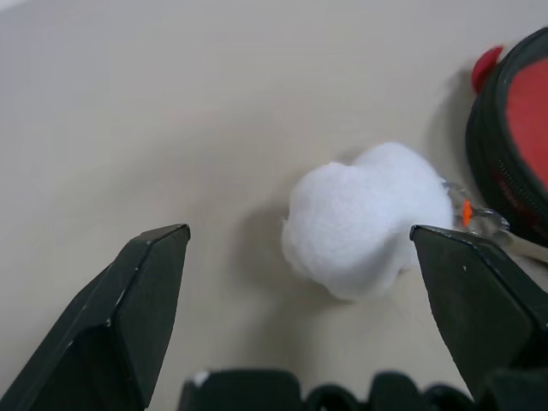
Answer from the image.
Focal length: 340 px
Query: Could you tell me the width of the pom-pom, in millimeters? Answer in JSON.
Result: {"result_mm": 64}
